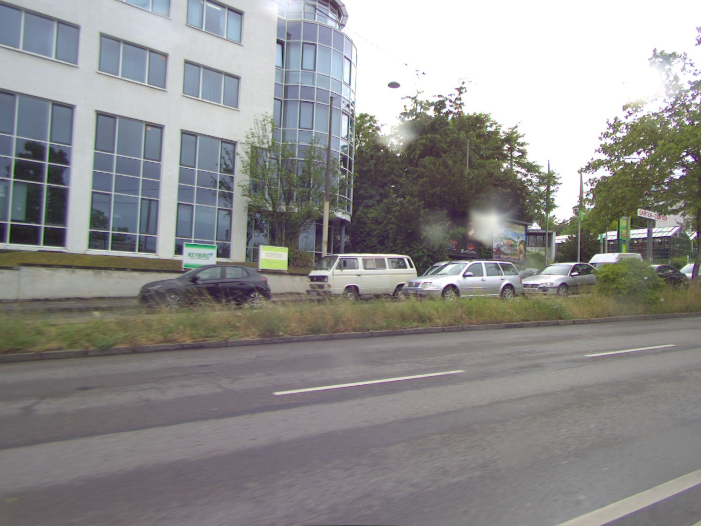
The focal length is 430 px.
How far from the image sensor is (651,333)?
10307 millimetres

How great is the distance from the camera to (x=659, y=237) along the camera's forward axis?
57.3 meters

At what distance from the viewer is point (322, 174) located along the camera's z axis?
23477 mm

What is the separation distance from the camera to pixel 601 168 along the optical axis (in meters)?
18.6

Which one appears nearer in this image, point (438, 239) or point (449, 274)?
point (449, 274)

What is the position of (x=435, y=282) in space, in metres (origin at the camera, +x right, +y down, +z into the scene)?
(2.59, 0.56, 13.10)

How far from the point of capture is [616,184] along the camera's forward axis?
1745cm

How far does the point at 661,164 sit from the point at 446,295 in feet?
34.5

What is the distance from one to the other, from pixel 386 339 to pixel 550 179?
28840mm

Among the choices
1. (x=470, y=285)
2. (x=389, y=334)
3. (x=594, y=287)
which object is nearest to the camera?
(x=389, y=334)

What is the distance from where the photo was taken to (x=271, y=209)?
893 inches

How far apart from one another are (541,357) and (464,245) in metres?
20.4

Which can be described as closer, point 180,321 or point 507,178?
point 180,321

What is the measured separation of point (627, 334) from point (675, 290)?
9.76m

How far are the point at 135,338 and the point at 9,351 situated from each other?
5.97ft

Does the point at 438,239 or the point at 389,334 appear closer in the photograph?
the point at 389,334

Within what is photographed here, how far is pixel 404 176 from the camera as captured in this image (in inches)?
1228

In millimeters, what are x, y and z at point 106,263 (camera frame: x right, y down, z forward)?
(-9395, 23, 16723)

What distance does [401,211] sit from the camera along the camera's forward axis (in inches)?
1006

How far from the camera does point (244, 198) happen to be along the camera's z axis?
23.1 m

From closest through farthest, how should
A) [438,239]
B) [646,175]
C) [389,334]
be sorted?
[389,334]
[646,175]
[438,239]

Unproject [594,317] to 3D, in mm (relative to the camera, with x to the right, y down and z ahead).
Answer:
(7816, 1672, 13698)

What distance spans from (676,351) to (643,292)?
8.75 metres
